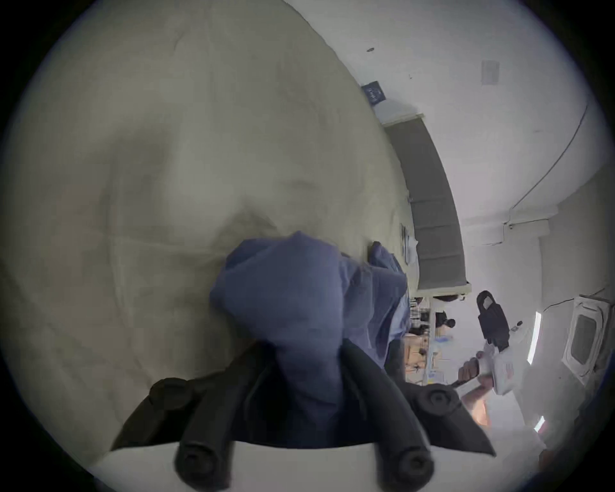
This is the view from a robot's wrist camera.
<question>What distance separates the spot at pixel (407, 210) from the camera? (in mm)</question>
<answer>It's roughly 827 mm from the lens.</answer>
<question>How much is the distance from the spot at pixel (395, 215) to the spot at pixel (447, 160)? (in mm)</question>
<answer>Close to 1608 mm.</answer>
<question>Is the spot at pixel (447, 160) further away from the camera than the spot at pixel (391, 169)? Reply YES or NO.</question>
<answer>YES</answer>
